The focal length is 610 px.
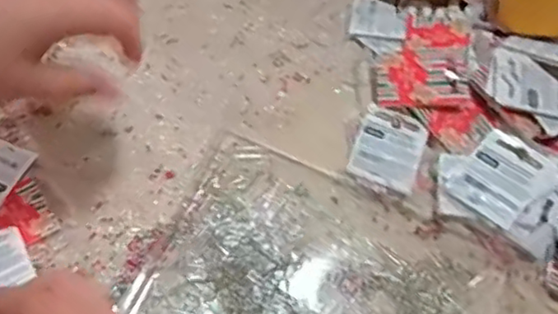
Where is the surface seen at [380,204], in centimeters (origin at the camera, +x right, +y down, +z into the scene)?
(6.6, 3.2, 43.5)

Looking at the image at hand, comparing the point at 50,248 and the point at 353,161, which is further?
the point at 353,161

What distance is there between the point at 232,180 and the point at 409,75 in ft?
0.50

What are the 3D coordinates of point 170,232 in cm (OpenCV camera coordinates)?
(-7.1, 5.0, 39.6)

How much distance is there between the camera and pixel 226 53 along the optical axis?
0.47 m

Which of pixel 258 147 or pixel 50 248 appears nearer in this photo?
pixel 50 248

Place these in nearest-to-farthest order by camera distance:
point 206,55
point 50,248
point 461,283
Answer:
point 50,248 → point 461,283 → point 206,55

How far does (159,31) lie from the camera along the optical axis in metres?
0.47

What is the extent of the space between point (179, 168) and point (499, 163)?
211 mm

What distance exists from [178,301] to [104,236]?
2.51 inches

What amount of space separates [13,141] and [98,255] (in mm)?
105

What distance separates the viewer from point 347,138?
447 mm

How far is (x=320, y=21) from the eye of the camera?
0.50 m

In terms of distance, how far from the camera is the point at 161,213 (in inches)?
15.81

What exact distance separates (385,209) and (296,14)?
0.568ft

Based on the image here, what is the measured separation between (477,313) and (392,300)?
52 millimetres

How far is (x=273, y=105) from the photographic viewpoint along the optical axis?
0.45 m

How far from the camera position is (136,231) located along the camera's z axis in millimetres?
393

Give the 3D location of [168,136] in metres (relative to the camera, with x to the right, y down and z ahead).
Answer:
(-0.079, -0.015, 0.429)

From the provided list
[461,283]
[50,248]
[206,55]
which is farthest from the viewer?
[206,55]

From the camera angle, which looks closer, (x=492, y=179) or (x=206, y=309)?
(x=206, y=309)

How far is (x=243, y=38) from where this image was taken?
48.0cm

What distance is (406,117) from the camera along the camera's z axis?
45.8cm
